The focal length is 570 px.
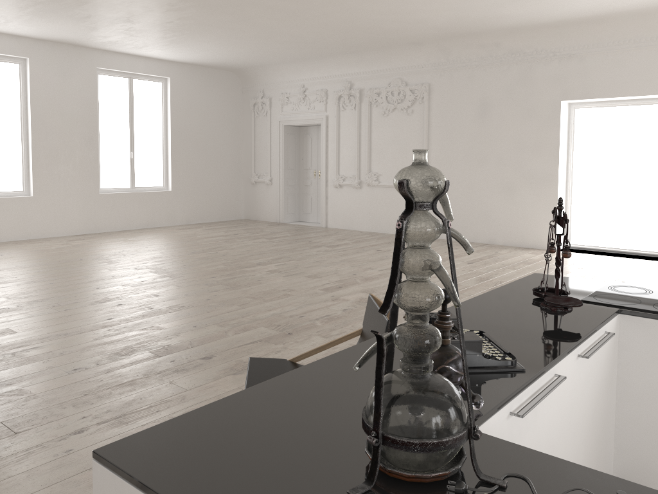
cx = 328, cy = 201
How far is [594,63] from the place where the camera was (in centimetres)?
939

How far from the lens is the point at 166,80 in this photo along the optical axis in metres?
13.2

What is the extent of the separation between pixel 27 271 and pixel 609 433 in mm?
7502

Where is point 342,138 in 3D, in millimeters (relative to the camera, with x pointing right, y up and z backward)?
(298, 1421, -12848)

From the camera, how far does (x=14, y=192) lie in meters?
10.8

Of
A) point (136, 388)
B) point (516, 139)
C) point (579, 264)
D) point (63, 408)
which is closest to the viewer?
point (63, 408)

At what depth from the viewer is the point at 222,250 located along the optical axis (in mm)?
9702

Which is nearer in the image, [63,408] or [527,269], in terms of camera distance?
[63,408]

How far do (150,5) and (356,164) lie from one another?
18.6 feet

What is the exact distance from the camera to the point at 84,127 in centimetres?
1165

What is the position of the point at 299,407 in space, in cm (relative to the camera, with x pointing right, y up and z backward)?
(-8, -53, -145)

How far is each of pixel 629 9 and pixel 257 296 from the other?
6898mm

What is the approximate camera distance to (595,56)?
9.38m

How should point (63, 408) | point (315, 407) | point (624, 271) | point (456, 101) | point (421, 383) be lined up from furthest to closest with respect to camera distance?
point (456, 101) → point (624, 271) → point (63, 408) → point (315, 407) → point (421, 383)

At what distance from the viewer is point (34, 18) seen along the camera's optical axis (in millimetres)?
9242

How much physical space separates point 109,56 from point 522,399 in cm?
1215

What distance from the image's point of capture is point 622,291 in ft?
9.14

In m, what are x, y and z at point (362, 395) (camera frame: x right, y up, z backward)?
(0.09, -0.52, -1.53)

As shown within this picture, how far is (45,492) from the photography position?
8.51 ft

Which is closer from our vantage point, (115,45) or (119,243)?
(119,243)

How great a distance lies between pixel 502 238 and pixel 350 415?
31.7 ft

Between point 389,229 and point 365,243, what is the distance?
5.26 ft
